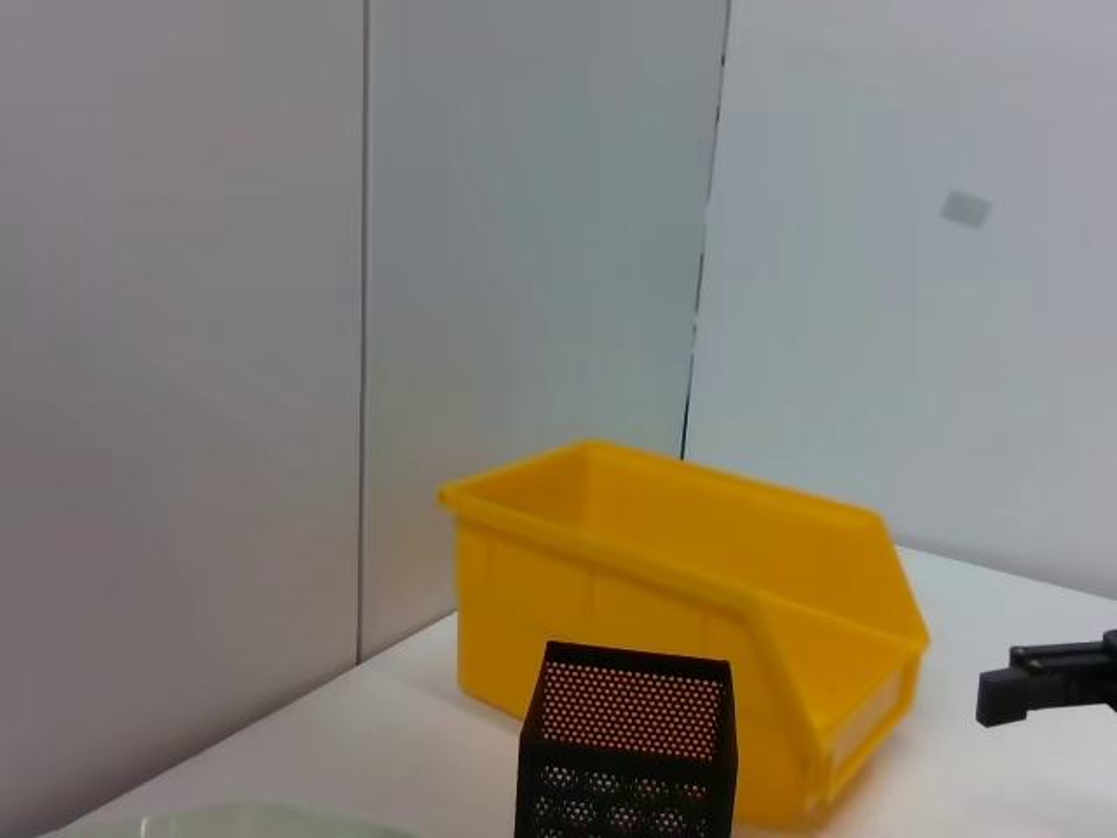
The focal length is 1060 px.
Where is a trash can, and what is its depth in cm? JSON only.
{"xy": [698, 585], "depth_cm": 46.2}
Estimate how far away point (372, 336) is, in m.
0.57
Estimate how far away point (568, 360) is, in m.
0.74
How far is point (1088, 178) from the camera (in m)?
0.74
